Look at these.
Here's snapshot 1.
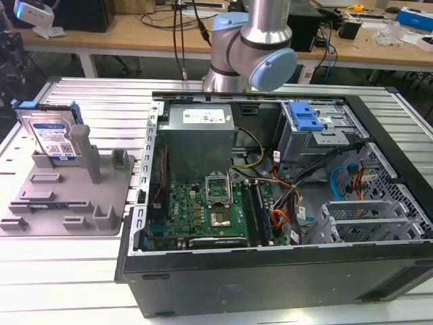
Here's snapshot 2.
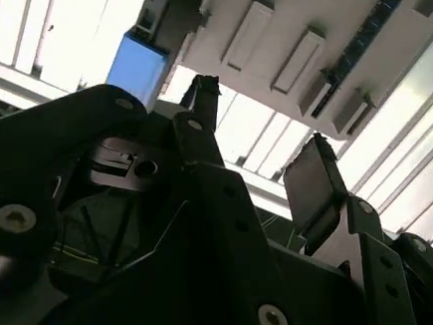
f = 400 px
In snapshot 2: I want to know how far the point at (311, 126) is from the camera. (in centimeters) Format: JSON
{"result_cm": 35.3}
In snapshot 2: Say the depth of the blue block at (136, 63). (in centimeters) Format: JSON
{"result_cm": 16.8}
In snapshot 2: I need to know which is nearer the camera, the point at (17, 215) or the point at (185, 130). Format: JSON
{"result": "point at (17, 215)"}
